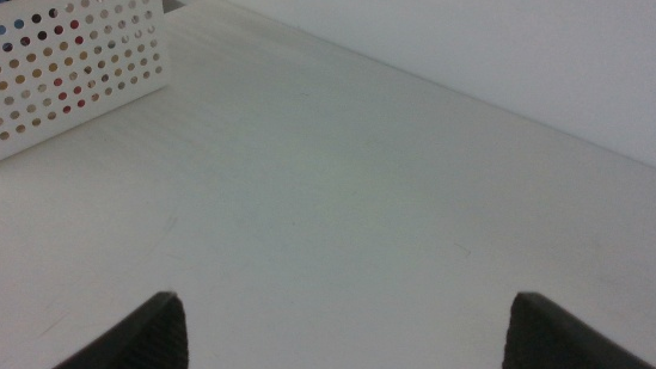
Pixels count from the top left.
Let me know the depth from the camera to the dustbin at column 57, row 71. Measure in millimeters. It's roughly 524 mm from the lens.
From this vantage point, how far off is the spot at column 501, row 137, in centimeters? 57.2 cm from the camera.
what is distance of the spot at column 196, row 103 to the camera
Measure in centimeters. I'd say 61.8 cm.
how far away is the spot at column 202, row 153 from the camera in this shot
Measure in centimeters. The spot at column 202, row 153 sits about 54.8 cm away.
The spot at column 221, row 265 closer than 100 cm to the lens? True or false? True
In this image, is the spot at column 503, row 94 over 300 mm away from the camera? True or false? True
